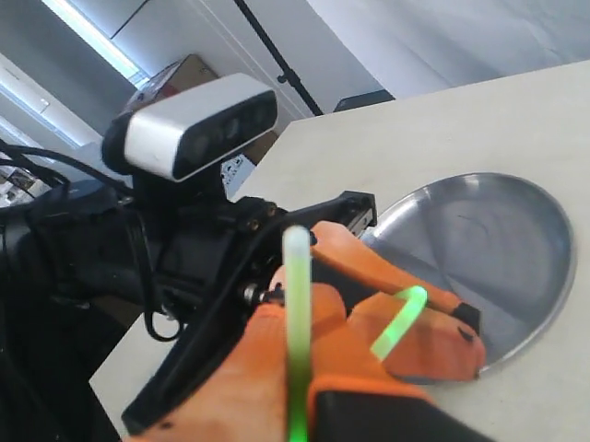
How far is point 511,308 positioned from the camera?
0.396 meters

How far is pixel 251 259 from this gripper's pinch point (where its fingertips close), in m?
0.098

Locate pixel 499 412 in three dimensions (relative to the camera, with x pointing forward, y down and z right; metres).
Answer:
(0.352, 0.163, 0.157)

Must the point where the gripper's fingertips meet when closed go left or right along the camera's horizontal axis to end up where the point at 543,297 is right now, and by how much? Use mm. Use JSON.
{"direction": "right", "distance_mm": 208}

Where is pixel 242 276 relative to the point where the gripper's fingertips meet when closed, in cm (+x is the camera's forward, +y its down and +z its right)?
(9.1, 0.2, -2.5)

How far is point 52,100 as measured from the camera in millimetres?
3104

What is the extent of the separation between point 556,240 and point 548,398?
5.55 inches

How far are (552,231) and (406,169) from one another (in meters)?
0.248

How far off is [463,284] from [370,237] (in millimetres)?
151

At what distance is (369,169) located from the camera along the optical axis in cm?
70.8

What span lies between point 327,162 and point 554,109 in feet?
1.212

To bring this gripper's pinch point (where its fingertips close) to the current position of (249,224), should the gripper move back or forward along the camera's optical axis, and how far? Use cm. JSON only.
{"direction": "forward", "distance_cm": 10.3}

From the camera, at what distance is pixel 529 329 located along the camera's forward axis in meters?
0.374

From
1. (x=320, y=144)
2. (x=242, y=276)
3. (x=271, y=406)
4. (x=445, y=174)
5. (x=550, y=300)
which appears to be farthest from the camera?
(x=320, y=144)

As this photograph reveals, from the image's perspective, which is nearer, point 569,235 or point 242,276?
point 242,276

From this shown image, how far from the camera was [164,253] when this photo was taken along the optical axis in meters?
0.243

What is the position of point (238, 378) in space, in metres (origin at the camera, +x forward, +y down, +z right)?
(0.075, 0.029, -0.009)

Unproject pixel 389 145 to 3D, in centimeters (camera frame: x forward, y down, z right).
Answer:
(71.8, -8.6, 15.1)

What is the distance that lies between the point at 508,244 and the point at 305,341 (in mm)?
409

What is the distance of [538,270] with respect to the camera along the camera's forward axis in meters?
0.404

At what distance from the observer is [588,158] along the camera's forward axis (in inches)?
18.19

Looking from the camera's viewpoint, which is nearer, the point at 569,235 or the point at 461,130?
the point at 569,235

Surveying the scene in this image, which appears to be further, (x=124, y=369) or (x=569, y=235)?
(x=124, y=369)

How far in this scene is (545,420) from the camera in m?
0.329

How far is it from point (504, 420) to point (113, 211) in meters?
0.318

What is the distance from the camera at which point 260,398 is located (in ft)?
0.227

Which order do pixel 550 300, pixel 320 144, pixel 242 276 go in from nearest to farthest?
1. pixel 242 276
2. pixel 550 300
3. pixel 320 144
